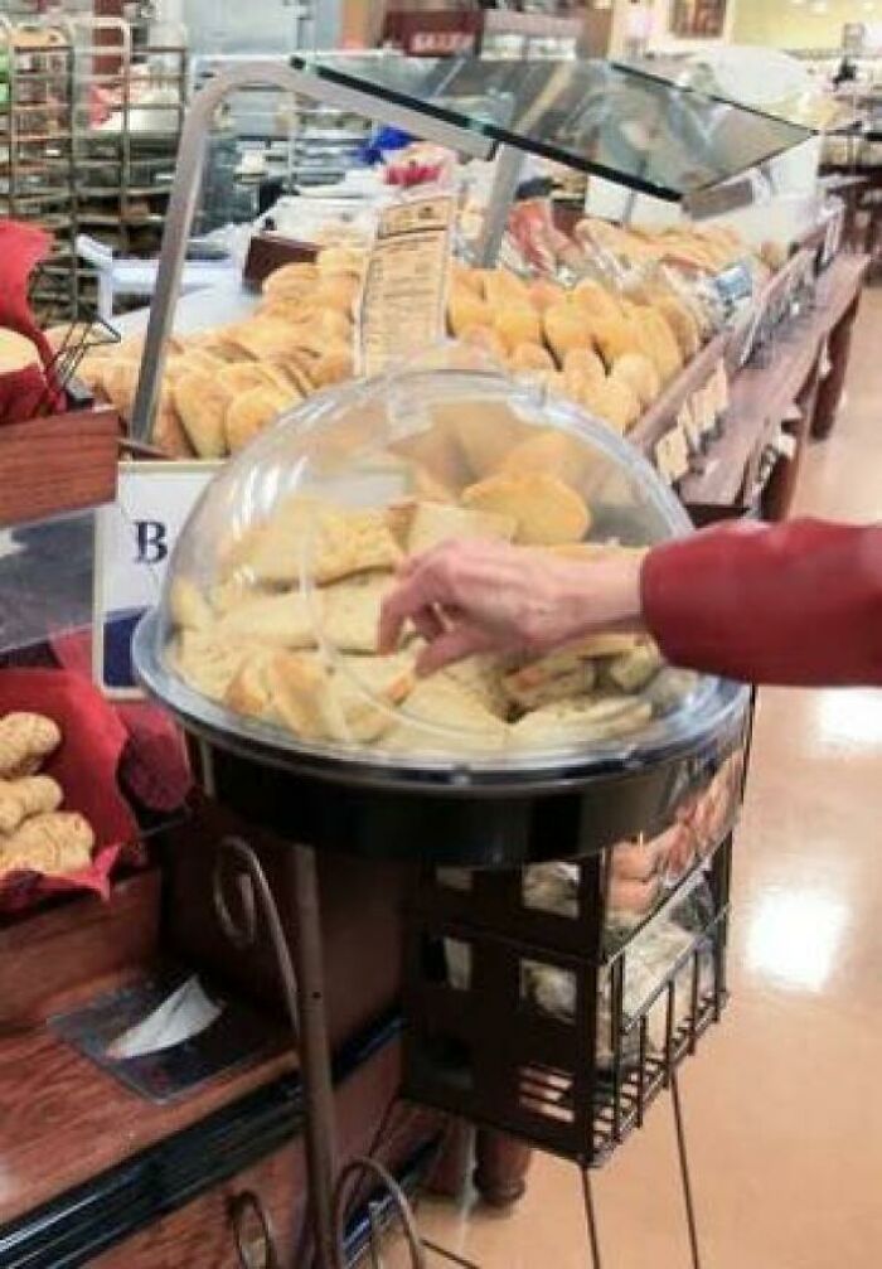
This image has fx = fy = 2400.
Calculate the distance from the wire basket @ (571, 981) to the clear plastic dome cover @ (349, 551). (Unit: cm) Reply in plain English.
distance from the wire basket @ (571, 981) to the clear plastic dome cover @ (349, 551) is roughly 39 cm
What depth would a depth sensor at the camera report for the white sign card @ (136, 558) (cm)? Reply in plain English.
Along the camera's viewing axis, the white sign card @ (136, 558) is 200 cm out.
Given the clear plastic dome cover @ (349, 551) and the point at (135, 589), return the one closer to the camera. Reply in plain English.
The clear plastic dome cover @ (349, 551) and the point at (135, 589) differ in depth, and the closer of them is the clear plastic dome cover @ (349, 551).
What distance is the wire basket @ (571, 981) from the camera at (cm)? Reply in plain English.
The depth at the wire basket @ (571, 981) is 184 cm.
